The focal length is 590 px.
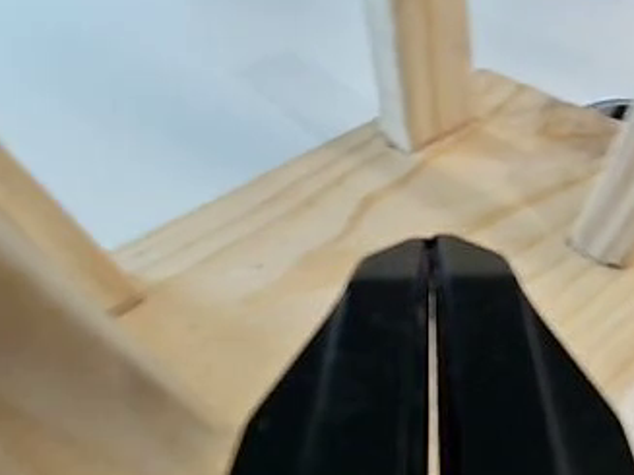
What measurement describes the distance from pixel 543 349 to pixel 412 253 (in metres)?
0.028

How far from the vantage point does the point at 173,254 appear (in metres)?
0.216

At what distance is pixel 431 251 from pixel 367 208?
0.128m

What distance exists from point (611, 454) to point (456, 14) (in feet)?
0.661

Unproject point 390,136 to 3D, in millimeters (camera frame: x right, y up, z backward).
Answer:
(31, 42, -245)

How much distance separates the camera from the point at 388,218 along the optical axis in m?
0.210

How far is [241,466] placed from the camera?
0.063 metres

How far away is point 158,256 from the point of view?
8.55 inches

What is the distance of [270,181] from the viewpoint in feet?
0.780

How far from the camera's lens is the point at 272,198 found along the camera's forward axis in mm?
229

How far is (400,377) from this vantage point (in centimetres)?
6.5

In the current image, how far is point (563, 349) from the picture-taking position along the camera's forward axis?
0.214 ft

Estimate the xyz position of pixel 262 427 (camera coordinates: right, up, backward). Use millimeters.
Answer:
(-6, -20, -65)

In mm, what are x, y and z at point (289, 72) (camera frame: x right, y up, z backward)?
(-15, 95, -345)

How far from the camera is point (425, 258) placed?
0.087 meters

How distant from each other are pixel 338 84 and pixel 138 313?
18.1 centimetres
